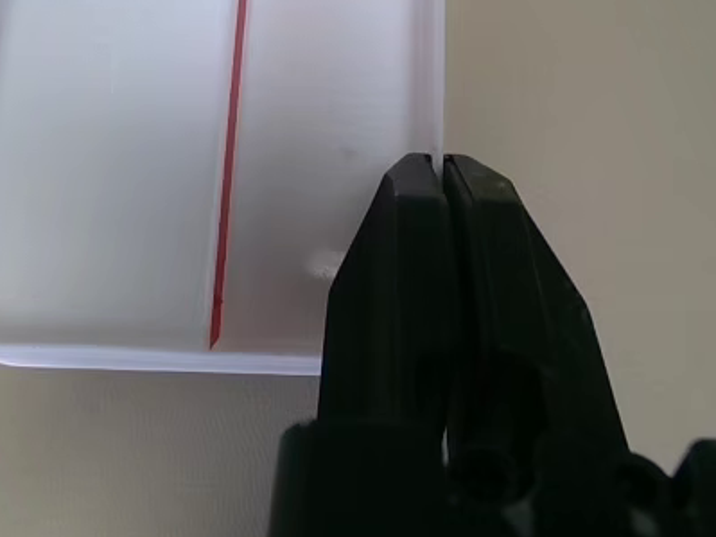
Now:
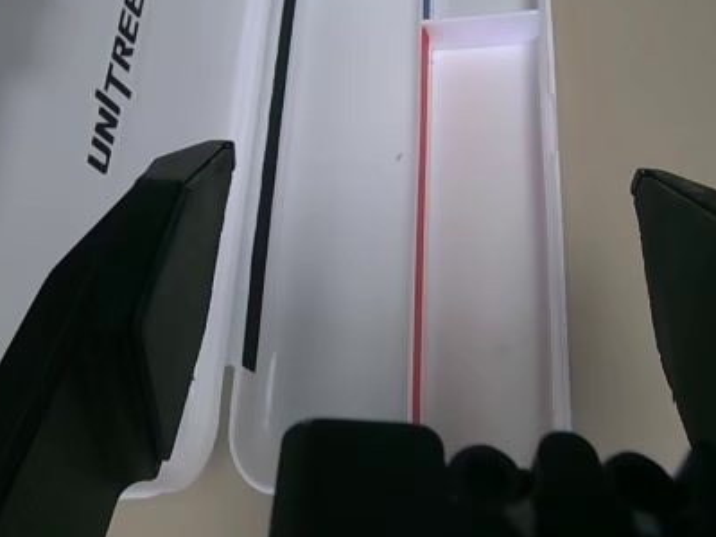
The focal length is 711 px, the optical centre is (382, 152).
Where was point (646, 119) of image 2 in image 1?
out of view
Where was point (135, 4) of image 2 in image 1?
out of view
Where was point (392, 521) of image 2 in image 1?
on the gripper
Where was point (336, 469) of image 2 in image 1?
on the gripper
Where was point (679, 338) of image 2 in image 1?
on the gripper
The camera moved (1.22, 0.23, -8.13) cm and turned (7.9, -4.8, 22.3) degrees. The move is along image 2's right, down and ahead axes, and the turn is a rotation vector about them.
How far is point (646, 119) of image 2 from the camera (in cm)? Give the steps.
Same point in image 1: out of view, so can't triangulate
Depth by eye ~ 20.3 cm
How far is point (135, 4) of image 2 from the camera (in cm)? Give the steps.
Same point in image 1: out of view, so can't triangulate
Depth by eye ~ 19.6 cm
